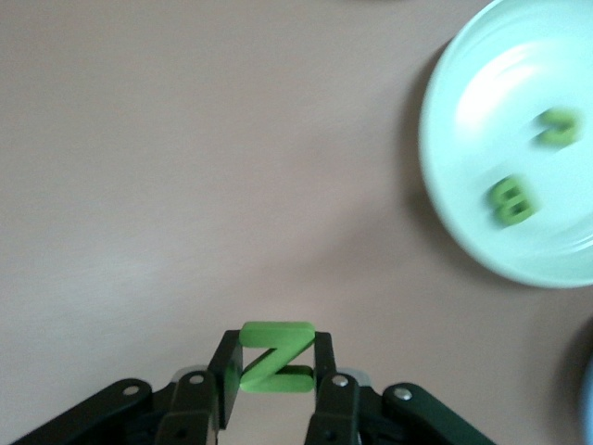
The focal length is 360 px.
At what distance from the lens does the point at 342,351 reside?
0.261 m

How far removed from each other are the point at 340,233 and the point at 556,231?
15.4cm

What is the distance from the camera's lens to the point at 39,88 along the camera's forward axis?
0.241 m

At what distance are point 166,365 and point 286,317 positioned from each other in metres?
0.094

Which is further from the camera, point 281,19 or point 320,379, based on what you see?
point 281,19

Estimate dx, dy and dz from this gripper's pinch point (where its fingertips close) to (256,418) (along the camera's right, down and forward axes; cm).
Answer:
(-2.2, 7.9, 9.8)

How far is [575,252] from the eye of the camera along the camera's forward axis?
25.0 centimetres

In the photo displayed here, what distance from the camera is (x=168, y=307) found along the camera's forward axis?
25.5cm

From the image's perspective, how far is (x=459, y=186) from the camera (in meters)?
0.247

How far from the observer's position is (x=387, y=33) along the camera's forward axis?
24.7cm

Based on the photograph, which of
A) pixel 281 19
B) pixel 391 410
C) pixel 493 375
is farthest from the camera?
pixel 493 375

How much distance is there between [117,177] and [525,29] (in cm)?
29.6

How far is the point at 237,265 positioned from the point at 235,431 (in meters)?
0.124

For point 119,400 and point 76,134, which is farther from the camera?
point 76,134

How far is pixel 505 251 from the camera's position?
0.249m

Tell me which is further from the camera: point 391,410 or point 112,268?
point 112,268

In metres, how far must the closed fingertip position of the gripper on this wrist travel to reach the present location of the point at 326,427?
0.078

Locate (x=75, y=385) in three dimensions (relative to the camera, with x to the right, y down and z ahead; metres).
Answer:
(-0.161, 0.114, 0.256)

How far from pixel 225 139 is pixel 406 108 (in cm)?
12.8

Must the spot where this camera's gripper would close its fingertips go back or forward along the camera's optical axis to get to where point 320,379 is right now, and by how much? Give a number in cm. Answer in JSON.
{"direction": "back", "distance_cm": 4.0}

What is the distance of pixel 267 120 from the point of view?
248mm

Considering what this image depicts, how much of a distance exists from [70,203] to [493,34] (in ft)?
1.011

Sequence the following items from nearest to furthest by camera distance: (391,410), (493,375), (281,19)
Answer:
(391,410) → (281,19) → (493,375)

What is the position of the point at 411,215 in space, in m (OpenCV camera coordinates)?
(0.080, -0.008, 0.256)

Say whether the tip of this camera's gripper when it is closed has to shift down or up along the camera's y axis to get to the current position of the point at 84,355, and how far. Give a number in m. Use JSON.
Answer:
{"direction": "down", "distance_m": 0.030}

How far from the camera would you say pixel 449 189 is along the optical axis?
0.243 meters

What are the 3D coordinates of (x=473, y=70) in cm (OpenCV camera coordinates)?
(11.8, -10.6, 24.2)
